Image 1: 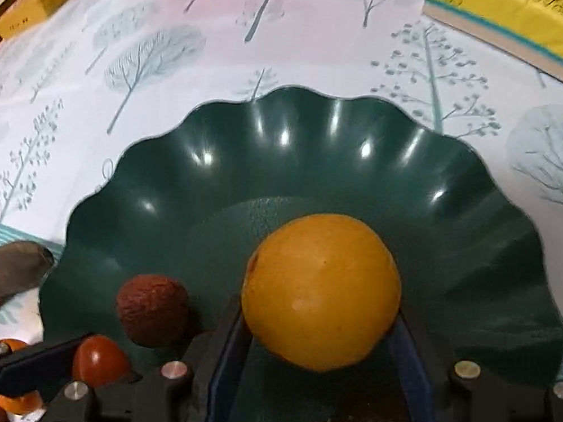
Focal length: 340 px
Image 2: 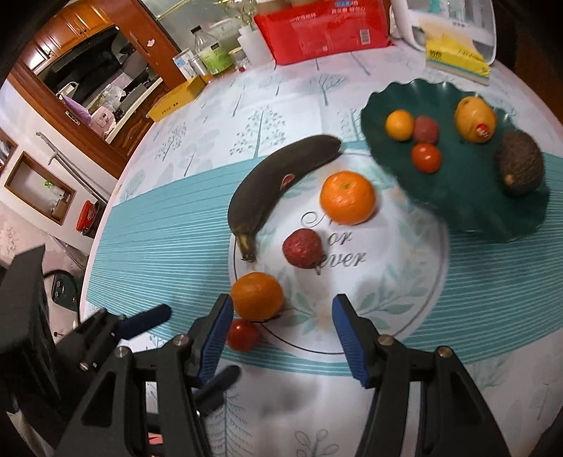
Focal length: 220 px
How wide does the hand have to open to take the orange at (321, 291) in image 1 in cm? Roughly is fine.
Roughly 5 cm.
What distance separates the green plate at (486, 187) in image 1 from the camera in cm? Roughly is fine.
Roughly 14 cm.
